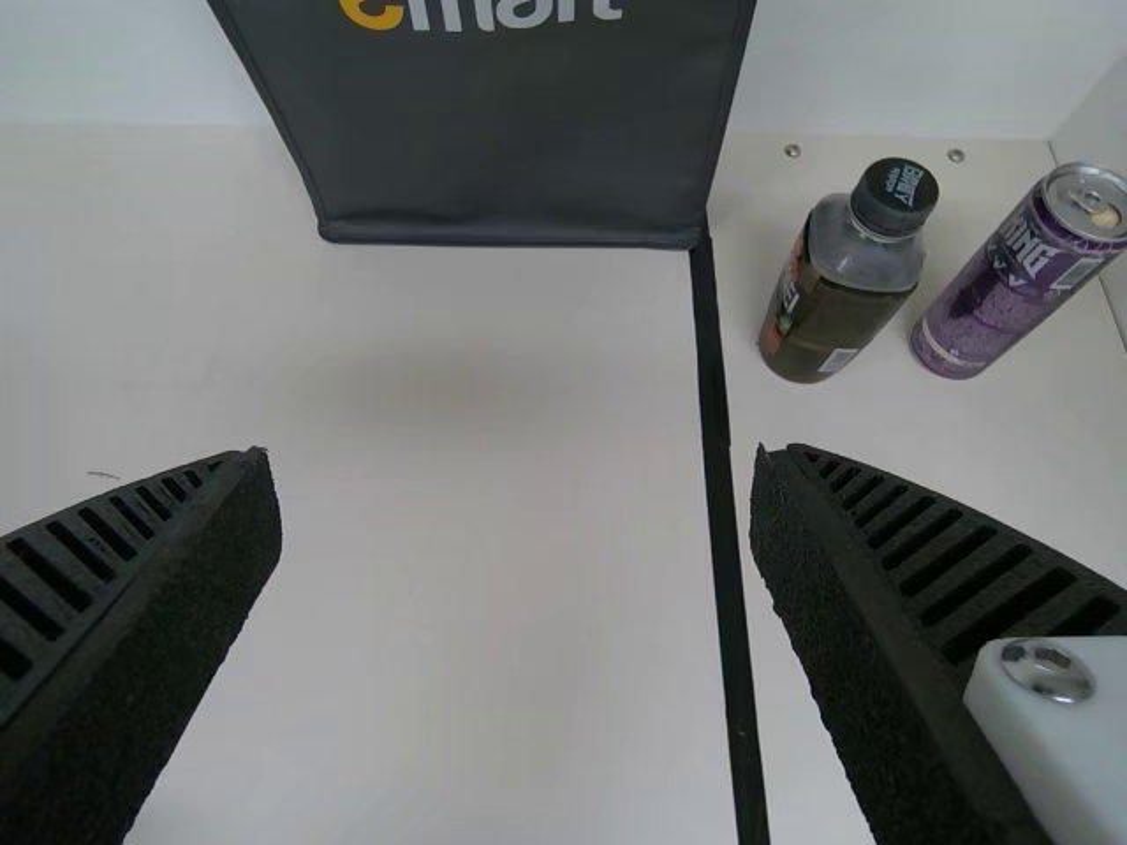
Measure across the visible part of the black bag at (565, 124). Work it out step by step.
Actual size ~ 29.3 cm
Edge pixels: (277, 124), (724, 124)
Size in the image = 724 - 277 = 447 px
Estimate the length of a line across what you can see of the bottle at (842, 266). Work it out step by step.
Actual size ~ 6.8 cm
Edge pixels: (796, 243), (905, 298)
Size in the image = sqrt((905 - 796)**2 + (298 - 243)**2) = 122 px
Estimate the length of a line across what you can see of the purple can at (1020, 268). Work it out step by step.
Actual size ~ 5.8 cm
Edge pixels: (991, 234), (1056, 308)
Size in the image = sqrt((1056 - 991)**2 + (308 - 234)**2) = 98 px
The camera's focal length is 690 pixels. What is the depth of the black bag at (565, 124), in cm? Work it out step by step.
Distance from the camera = focal length * actual size / size in the image = 690 * 29.3 / 447 = 45.2 cm
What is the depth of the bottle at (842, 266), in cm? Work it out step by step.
Distance from the camera = focal length * actual size / size in the image = 690 * 6.8 / 122 = 38.5 cm
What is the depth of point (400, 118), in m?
0.444
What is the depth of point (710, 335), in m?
0.513
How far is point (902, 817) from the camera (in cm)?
6.6
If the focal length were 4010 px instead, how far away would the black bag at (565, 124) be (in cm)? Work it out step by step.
Distance from the camera = focal length * actual size / size in the image = 4010 * 29.3 / 447 = 262.8 cm
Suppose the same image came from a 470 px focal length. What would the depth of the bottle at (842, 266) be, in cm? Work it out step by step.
Distance from the camera = focal length * actual size / size in the image = 470 * 6.8 / 122 = 26.2 cm
